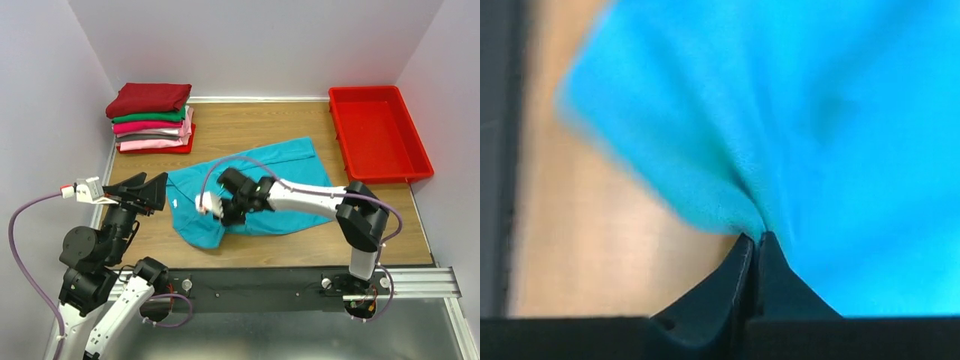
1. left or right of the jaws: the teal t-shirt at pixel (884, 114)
Right.
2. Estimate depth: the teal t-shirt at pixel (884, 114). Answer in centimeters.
18.0 centimeters.
